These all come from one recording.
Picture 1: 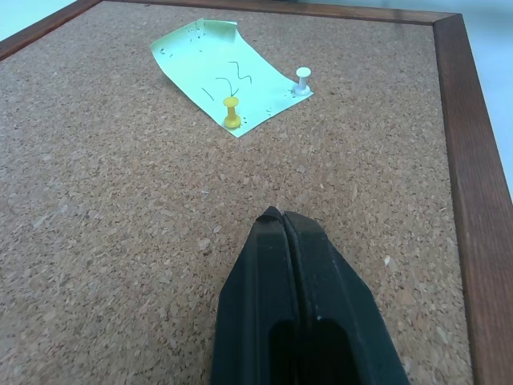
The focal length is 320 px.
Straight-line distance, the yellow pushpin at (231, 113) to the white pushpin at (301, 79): 4.1 cm.
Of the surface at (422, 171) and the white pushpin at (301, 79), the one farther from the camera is the white pushpin at (301, 79).
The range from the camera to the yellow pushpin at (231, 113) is 13.6 cm.
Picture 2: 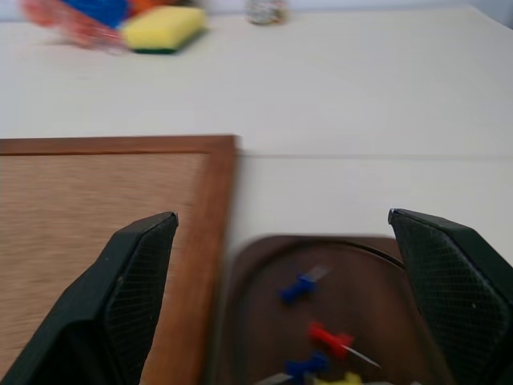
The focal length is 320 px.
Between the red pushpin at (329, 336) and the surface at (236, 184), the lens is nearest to the red pushpin at (329, 336).
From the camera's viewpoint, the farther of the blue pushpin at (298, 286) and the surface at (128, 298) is the blue pushpin at (298, 286).
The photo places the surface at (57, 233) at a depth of 15.8 cm.
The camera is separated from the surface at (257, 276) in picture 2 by 13.6 cm.
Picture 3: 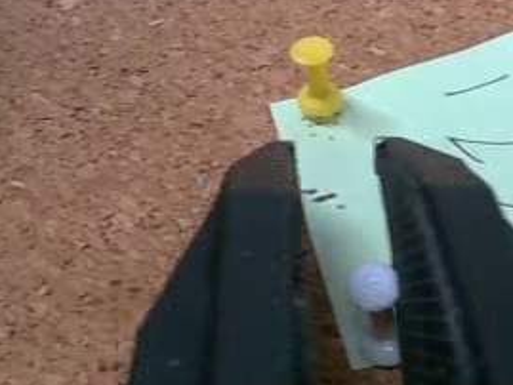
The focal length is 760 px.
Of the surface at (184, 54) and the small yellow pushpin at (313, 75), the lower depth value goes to the small yellow pushpin at (313, 75).
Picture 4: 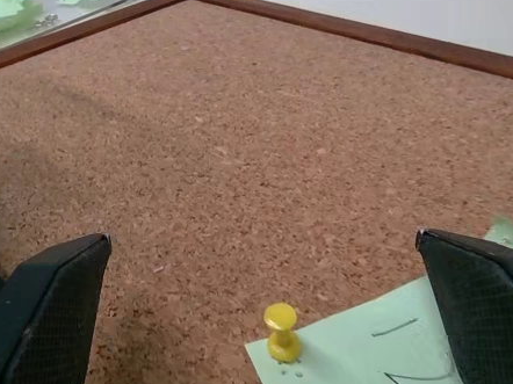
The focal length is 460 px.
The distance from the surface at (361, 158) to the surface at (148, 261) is 8.1 cm.
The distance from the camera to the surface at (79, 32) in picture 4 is 26.5 cm.
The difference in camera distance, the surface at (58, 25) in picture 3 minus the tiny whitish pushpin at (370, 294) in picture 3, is 5.7 cm.
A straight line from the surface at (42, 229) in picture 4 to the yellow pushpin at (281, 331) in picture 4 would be 8.4 cm long.
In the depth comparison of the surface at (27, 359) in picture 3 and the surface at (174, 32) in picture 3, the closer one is the surface at (27, 359) in picture 3.
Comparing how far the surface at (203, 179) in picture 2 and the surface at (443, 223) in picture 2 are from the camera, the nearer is the surface at (443, 223) in picture 2.
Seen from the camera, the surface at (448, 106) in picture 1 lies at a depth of 14.4 cm.
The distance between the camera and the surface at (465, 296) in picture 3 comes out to 6.8 cm.
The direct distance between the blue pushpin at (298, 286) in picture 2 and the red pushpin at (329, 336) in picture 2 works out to 2.3 cm.
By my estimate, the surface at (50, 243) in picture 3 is 11.3 cm from the camera.
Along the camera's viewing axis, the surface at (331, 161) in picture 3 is 11.8 cm out.
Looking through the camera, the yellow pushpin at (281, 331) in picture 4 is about 9.3 cm away.
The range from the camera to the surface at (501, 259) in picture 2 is 6.6 cm.
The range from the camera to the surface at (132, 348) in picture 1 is 8.3 cm.
